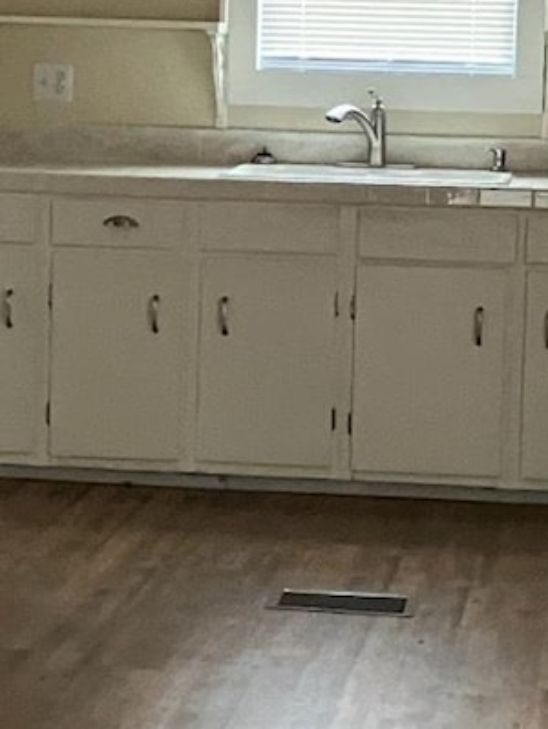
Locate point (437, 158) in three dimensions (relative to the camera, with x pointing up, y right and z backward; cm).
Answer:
(63, 50, -707)

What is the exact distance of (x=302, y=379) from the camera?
6651mm

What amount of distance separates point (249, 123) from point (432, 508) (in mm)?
1366

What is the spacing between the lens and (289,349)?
664cm

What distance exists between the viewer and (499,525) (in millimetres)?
6433

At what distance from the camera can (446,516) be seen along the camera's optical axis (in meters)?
6.53

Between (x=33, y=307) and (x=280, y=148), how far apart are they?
0.96m

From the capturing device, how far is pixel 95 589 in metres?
5.56

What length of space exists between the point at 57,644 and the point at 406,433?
73.0 inches

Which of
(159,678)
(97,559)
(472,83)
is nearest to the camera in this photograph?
(159,678)

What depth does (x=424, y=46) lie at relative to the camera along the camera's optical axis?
7.06 meters

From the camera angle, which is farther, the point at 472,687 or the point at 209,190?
the point at 209,190

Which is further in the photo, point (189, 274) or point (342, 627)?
point (189, 274)

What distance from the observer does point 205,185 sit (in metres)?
6.61

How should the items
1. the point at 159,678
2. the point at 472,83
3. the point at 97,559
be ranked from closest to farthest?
1. the point at 159,678
2. the point at 97,559
3. the point at 472,83

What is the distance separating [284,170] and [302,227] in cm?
38

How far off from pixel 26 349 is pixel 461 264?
1.28 m

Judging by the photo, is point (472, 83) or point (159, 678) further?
point (472, 83)

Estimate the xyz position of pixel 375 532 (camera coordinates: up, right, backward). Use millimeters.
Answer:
(-452, 272, -6294)

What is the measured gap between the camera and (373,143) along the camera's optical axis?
6969mm

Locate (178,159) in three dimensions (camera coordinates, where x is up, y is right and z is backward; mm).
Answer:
(630, -295, -7137)

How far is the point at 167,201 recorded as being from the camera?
6.63 metres

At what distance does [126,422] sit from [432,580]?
1323 mm
